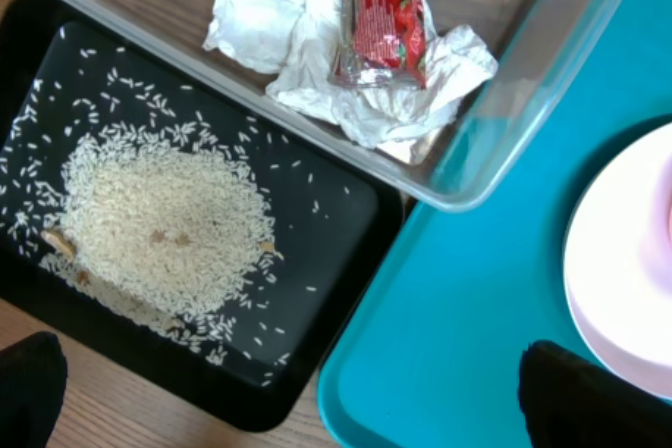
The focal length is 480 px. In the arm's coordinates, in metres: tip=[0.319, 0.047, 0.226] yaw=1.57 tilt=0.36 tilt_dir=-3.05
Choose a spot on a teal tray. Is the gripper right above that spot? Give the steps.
Teal tray: pixel (464, 297)
Spot straight below the gripper: (305, 209)
Gap right in the image ≈ 0.110 m
Gap up in the image ≈ -0.059 m
Image right, in the arm's axes = (cos(yaw), sin(yaw)) = (cos(1.57), sin(1.57)) = (0.001, 1.000)
Image up, in the arm's axes = (-sin(yaw), cos(yaw)) = (-1.000, 0.001)
Move = gap right × image right + gap up × image up = 0.110 × (0.001, 1.000) + (-0.059) × (-1.000, 0.001) = (0.059, 0.110) m
New position = tip + move = (0.319, 0.047) + (0.059, 0.110) = (0.378, 0.157) m
Distance to move = √(0.059² + 0.110²) = 0.125 m
Lined up (within 0.02 m)? 0.125 ≥ 0.02, so no
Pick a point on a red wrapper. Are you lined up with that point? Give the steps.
Red wrapper: pixel (379, 62)
Spot straight below the gripper: (305, 209)
Gap right in the image ≈ 0.040 m
Gap up in the image ≈ 0.088 m
Image right, in the arm's axes = (cos(yaw), sin(yaw)) = (cos(1.57), sin(1.57)) = (0.001, 1.000)
Image up, in the arm's axes = (-sin(yaw), cos(yaw)) = (-1.000, 0.001)
Move = gap right × image right + gap up × image up = 0.040 × (0.001, 1.000) + 0.088 × (-1.000, 0.001) = (-0.088, 0.040) m
New position = tip + move = (0.319, 0.047) + (-0.088, 0.040) = (0.231, 0.087) m
Distance to move = √((-0.088)² + 0.040²) = 0.097 m
Lined up (within 0.02 m)? 0.097 ≥ 0.02, so no
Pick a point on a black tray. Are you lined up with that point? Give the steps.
Black tray: pixel (232, 397)
Spot straight below the gripper: (305, 209)
Gap right in the image ≈ -0.048 m
Gap up in the image ≈ -0.132 m
Image right, in the arm's axes = (cos(yaw), sin(yaw)) = (cos(1.57), sin(1.57)) = (0.001, 1.000)
Image up, in the arm's axes = (-sin(yaw), cos(yaw)) = (-1.000, 0.001)
Move = gap right × image right + gap up × image up = -0.048 × (0.001, 1.000) + (-0.132) × (-1.000, 0.001) = (0.132, -0.048) m
New position = tip + move = (0.319, 0.047) + (0.132, -0.048) = (0.451, -0.001) m
Distance to move = √(0.132² + (-0.048)²) = 0.140 m
Lined up (within 0.02 m)? 0.140 ≥ 0.02, so no
